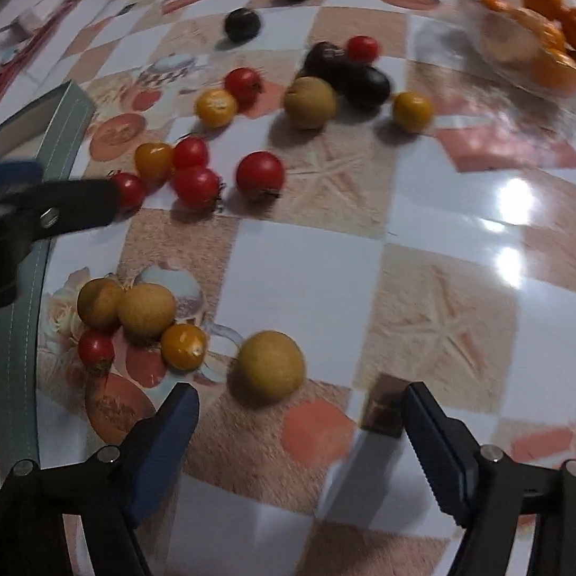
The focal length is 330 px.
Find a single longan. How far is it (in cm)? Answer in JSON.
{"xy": [270, 366], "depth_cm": 11.2}
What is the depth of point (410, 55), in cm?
14.7
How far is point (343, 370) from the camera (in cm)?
12.9
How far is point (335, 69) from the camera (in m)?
0.14
